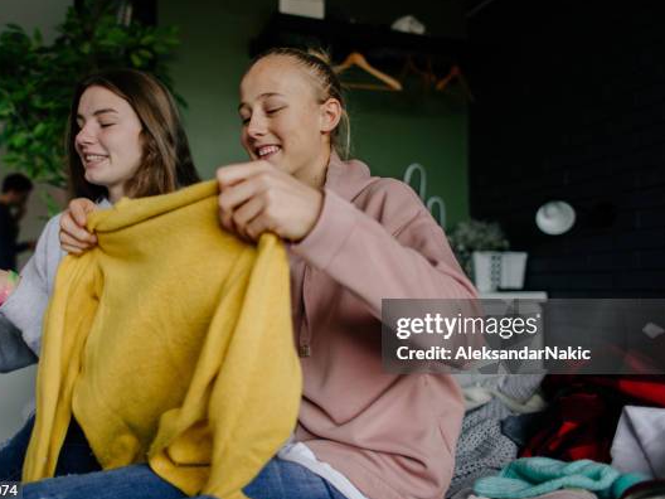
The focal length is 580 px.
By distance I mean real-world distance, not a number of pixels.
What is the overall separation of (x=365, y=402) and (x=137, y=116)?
2.76 feet

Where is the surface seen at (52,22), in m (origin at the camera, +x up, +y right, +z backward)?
(1.46, -1.80, -3.69)

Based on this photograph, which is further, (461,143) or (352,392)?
(461,143)

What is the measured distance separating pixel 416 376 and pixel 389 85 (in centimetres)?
293

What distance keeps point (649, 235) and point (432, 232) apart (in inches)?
80.4

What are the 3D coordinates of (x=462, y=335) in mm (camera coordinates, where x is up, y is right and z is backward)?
(-110, 166, -751)

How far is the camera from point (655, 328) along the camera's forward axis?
227 centimetres

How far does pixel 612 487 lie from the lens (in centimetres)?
120

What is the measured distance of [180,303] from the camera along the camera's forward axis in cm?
77

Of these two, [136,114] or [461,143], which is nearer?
[136,114]

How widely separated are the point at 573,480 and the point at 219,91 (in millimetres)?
2753

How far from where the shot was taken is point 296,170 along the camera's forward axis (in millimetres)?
1098

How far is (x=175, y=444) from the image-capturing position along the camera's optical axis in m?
0.72

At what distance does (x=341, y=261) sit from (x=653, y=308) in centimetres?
221

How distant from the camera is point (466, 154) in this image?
385 cm

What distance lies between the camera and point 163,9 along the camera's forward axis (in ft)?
10.5

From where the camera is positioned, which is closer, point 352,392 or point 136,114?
point 352,392

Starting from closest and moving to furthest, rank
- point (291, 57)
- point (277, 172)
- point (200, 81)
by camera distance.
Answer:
1. point (277, 172)
2. point (291, 57)
3. point (200, 81)

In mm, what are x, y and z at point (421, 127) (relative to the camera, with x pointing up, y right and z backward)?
(772, 563, -3732)

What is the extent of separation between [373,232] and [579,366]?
1692 mm

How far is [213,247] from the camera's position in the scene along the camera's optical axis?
29.1 inches

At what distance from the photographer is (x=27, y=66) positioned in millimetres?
2575

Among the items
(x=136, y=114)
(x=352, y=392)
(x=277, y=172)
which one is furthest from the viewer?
(x=136, y=114)
